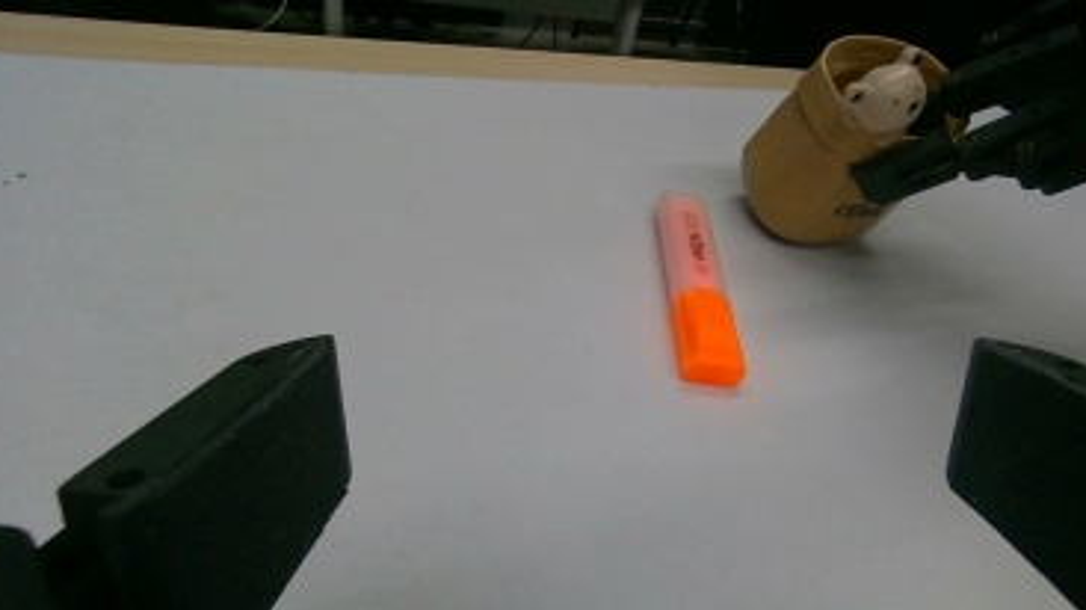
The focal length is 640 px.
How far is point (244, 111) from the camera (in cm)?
30.4
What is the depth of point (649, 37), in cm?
235.9
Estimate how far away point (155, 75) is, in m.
0.307
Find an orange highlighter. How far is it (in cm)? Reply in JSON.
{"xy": [708, 344], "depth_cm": 24.5}
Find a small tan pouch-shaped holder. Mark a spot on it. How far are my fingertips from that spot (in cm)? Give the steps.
Where the fingertips would meet: at (664, 367), depth ≈ 11.2 cm
Small tan pouch-shaped holder: at (809, 202), depth ≈ 31.6 cm
Ahead = object depth − fingertip depth = 31.6 − 11.2 = 20.4 cm
Right of the fingertips ≈ 9.0 cm
Down from the fingertips ≈ -7.7 cm
Distance = √(ahead² + right² + down²) = √(20.4² + 9.0² + (-7.7)²) = 23.6 cm
